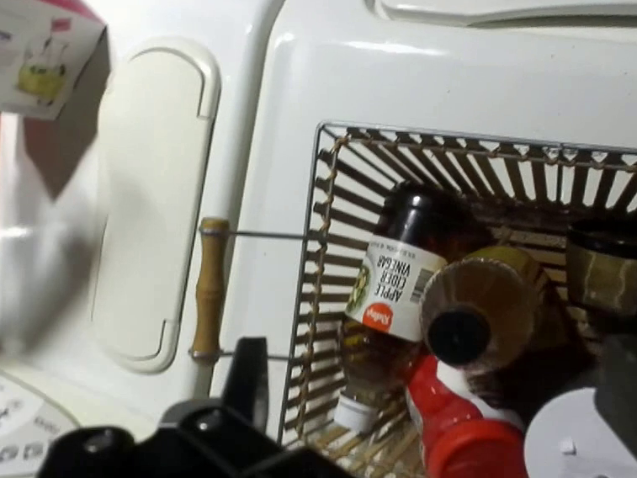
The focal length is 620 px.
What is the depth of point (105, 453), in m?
0.105
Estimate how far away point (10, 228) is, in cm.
74.4
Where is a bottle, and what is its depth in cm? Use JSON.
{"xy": [426, 232], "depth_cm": 45.6}
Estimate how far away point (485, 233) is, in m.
0.487
